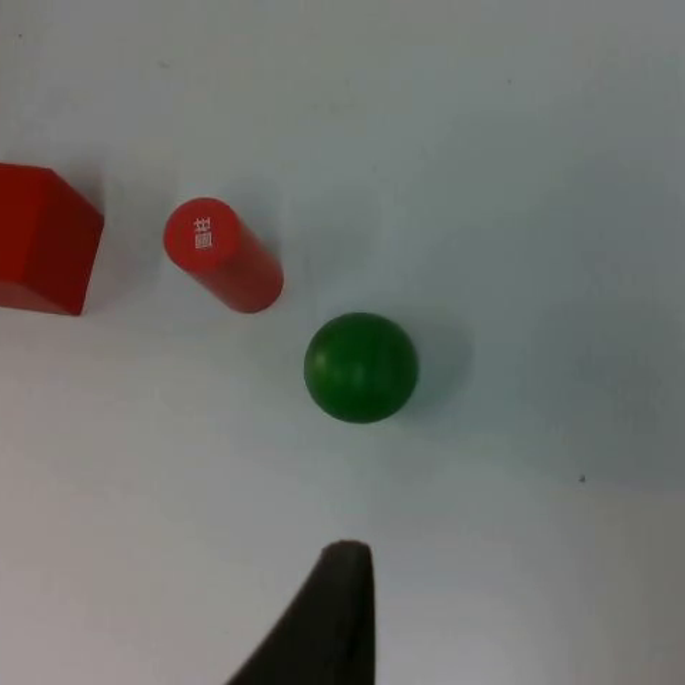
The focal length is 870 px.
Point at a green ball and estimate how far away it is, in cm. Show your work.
Location: (363, 366)
Edges: (304, 368), (418, 368)
Span in the image = 418 - 304 = 114 px
Physical span: about 4.4 cm
Depth = focal length * physical span / span in the image = 870 * 4.4 / 114 = 33.6 cm
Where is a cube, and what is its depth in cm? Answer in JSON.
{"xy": [20, 236], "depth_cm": 33.7}
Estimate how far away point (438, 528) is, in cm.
34.2
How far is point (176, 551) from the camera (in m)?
0.350
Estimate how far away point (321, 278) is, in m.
0.373
